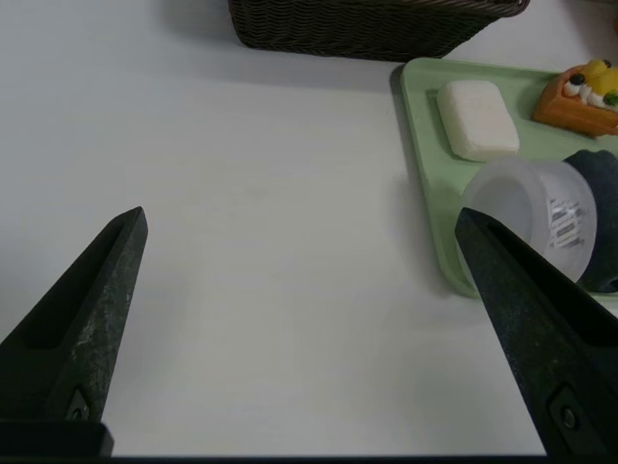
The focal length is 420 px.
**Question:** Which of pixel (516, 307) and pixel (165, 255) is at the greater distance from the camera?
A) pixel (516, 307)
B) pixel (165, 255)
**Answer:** B

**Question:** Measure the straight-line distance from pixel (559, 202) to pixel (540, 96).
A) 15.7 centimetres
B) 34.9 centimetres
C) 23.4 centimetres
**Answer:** C

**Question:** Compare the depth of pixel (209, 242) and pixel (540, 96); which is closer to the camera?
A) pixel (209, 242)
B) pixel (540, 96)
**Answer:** A

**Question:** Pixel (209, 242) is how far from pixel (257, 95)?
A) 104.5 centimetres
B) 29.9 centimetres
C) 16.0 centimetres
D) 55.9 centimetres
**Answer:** C

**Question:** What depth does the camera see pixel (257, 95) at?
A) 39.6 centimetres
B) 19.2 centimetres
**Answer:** A

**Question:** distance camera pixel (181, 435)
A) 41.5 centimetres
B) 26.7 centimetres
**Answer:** B

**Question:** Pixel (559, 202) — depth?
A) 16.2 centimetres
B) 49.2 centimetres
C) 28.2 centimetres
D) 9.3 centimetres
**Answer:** C

